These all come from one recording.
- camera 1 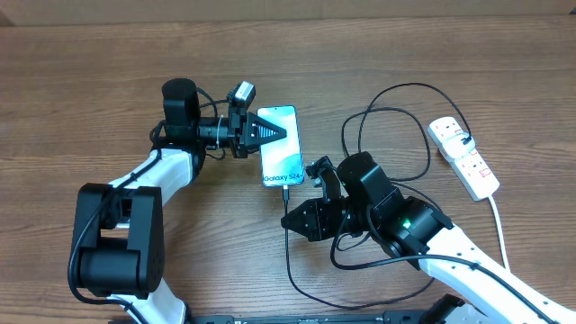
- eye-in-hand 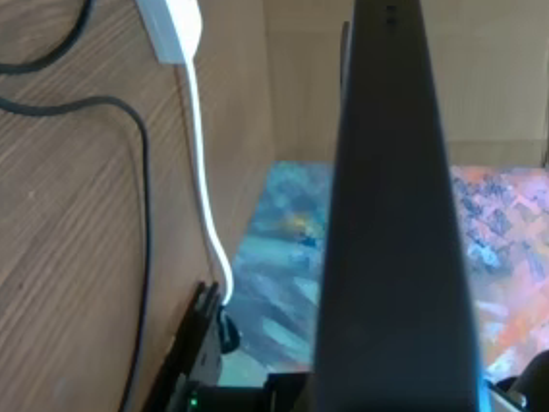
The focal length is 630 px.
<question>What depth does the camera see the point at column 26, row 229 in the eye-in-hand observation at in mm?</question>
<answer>362 millimeters</answer>
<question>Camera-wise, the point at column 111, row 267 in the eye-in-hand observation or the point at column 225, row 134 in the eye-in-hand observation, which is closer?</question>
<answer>the point at column 111, row 267 in the eye-in-hand observation</answer>
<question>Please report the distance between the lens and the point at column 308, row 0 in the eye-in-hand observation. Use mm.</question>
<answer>889 millimeters</answer>
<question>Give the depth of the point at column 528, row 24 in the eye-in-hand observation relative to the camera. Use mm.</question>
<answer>851 millimeters</answer>
